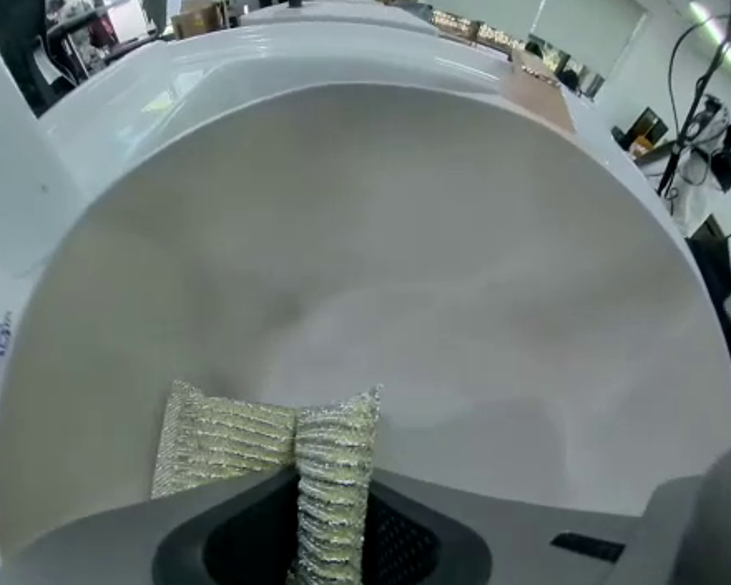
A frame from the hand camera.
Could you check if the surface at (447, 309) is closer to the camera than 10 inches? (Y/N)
Y.
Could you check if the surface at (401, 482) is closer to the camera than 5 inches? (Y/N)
Y.
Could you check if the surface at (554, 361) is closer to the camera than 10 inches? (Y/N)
Y.
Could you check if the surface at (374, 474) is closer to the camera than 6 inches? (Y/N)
Y.
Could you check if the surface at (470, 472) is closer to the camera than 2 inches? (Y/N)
N.
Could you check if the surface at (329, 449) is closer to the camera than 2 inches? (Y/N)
N.
